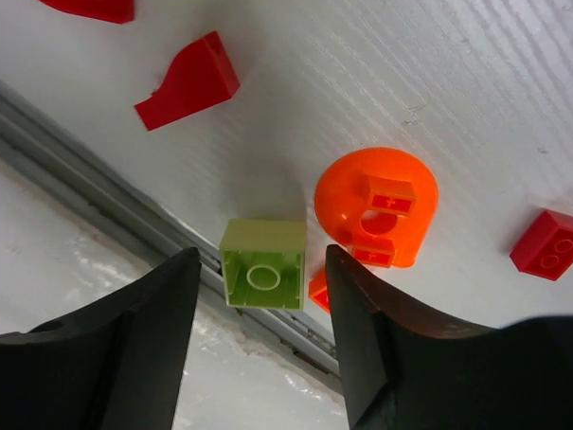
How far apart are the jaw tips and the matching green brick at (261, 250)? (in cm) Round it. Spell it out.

one centimetre

